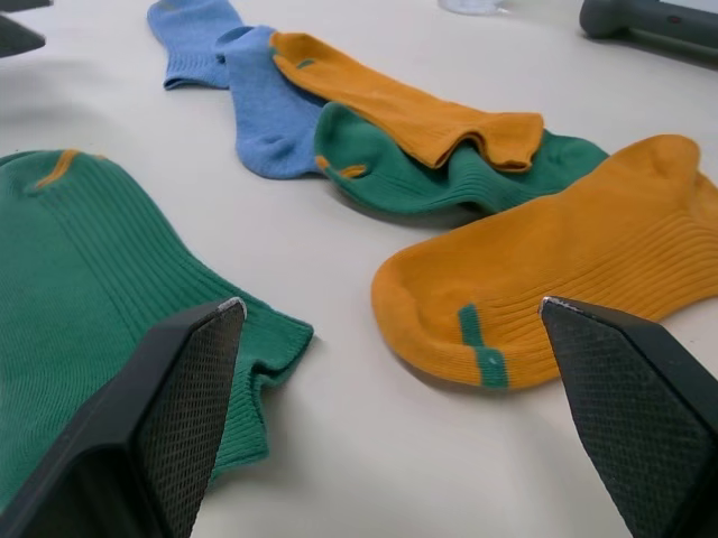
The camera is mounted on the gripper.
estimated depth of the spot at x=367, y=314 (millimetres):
173
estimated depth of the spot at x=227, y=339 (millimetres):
91
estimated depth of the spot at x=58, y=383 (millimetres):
143
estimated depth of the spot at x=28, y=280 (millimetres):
174
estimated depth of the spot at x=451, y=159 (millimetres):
225
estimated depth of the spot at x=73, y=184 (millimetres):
218
